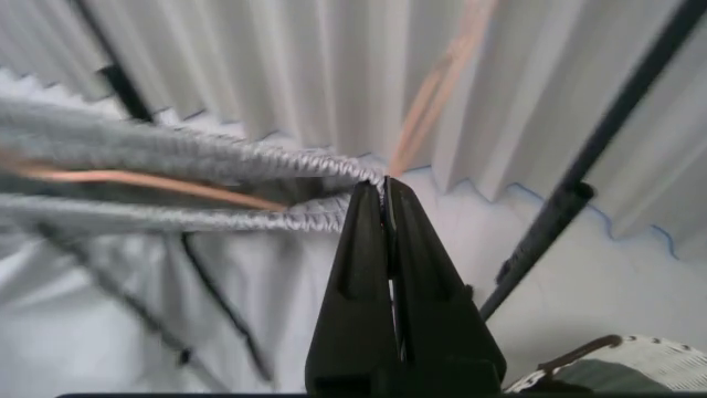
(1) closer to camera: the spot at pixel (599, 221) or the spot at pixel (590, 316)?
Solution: The spot at pixel (590, 316).
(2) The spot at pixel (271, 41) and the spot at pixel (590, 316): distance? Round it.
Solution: Roughly 132 cm.
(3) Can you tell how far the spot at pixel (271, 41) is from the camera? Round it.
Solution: Roughly 117 cm.
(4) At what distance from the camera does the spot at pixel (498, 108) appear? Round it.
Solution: The depth is 103 cm.
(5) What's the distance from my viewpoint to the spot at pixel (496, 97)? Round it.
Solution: That's 101 cm.
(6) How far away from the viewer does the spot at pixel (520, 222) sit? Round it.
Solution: I'd say 125 cm.
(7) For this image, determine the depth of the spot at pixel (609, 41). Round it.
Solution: Maybe 82 cm.
